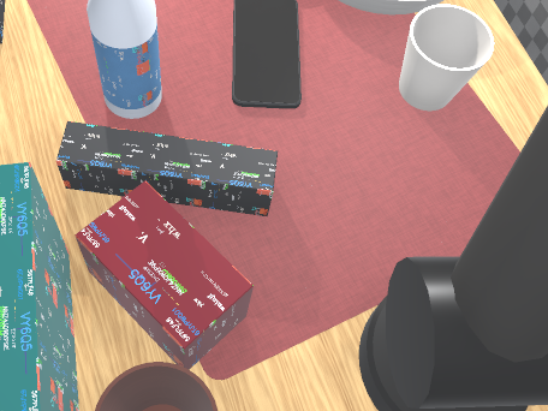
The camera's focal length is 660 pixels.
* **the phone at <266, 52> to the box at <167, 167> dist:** 191 mm.
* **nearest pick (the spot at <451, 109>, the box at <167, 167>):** The box at <167, 167>.
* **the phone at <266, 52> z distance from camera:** 674 mm.
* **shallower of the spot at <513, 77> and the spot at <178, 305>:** The spot at <178, 305>.
